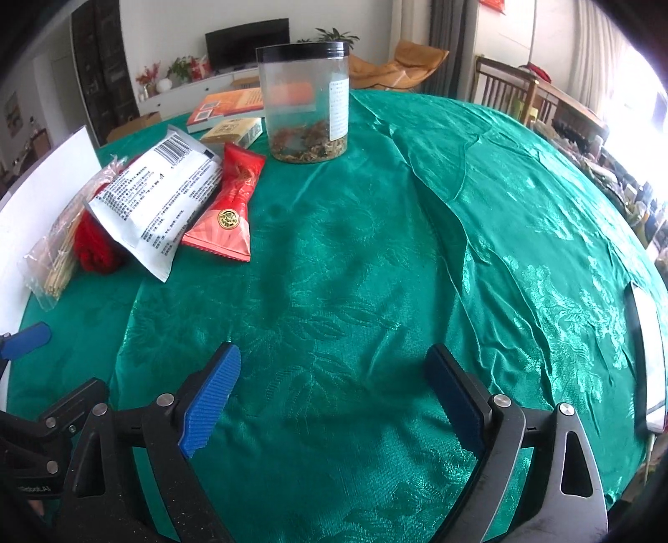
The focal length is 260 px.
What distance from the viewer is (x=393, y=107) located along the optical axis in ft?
1.200

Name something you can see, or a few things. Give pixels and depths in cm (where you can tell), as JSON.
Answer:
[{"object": "black lid", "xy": [303, 52]}, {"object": "pouch", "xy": [159, 196], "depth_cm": 15.1}, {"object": "small box", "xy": [234, 130], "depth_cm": 24.1}]

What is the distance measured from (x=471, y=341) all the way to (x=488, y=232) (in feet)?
0.323

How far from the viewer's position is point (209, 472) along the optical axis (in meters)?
0.081

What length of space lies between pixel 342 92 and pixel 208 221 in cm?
16.3

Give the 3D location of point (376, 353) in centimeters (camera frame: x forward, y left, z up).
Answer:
(11.8, -2.2, -3.7)

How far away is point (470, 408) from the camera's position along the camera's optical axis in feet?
0.220

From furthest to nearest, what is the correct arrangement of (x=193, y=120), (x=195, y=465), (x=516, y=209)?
(x=193, y=120), (x=516, y=209), (x=195, y=465)

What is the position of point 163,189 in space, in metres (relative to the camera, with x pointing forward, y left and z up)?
(0.155, 0.124, 0.065)

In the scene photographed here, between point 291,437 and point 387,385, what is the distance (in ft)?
0.160

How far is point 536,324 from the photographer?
11.9 centimetres

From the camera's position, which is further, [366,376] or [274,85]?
[274,85]

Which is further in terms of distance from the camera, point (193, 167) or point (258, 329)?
point (193, 167)

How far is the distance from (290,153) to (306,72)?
82 mm

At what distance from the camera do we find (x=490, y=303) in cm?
13.2

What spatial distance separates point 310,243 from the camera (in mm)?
163

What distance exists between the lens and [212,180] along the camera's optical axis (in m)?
0.190

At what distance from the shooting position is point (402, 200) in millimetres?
190
